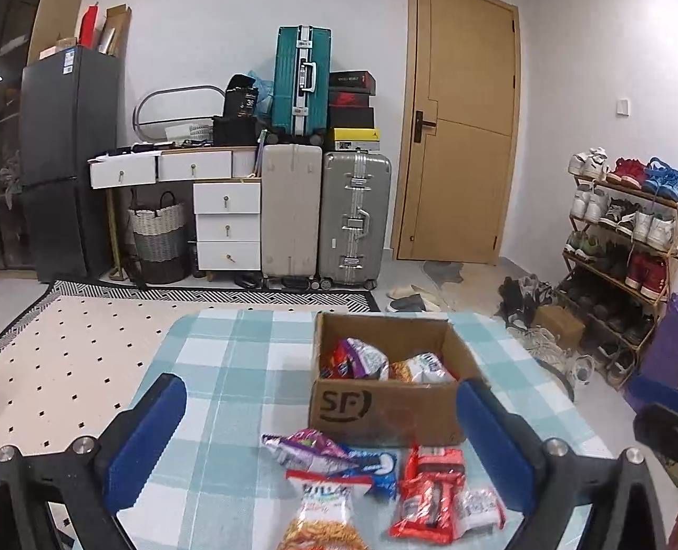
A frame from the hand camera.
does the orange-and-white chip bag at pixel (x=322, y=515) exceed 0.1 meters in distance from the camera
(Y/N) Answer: Y
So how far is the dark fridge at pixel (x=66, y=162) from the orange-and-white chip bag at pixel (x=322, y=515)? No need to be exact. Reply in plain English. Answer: Roughly 2.0 meters.
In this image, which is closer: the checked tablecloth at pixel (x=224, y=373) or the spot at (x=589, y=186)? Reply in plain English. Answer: It looks like the checked tablecloth at pixel (x=224, y=373) is nearer.
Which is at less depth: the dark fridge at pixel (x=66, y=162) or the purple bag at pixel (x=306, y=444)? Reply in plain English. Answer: The purple bag is in front.
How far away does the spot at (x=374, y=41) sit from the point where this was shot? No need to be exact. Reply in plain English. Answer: Roughly 1.7 meters.
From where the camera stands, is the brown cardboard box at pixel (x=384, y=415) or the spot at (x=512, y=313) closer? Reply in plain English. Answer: The brown cardboard box at pixel (x=384, y=415) sits closer.
